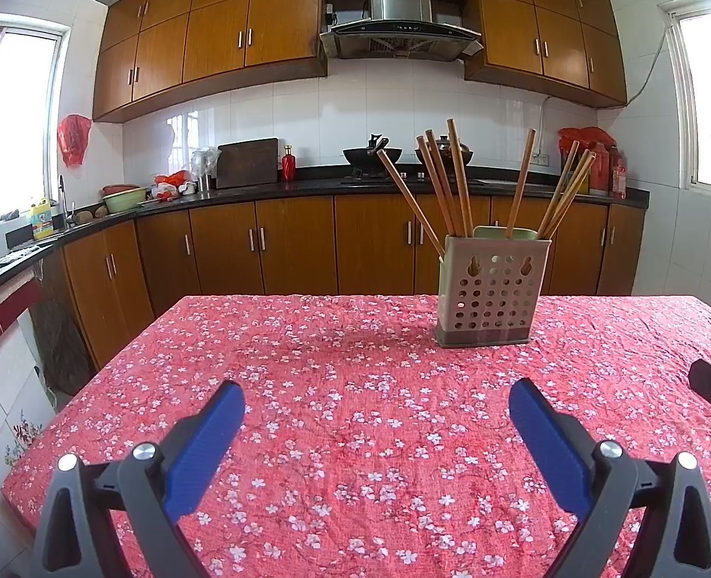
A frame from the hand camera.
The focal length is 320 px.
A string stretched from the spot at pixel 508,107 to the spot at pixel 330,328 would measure 209.5 cm.
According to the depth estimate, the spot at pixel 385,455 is 23.8 cm from the camera.
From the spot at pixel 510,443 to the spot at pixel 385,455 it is 11.0 cm.
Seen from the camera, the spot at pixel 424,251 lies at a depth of 153.1 cm.
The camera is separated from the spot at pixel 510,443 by 23.3 cm.
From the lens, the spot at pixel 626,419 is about 22.2 cm away.
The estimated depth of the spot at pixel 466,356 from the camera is 37.0 cm.
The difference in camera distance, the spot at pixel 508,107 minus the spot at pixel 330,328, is 128.6 cm.
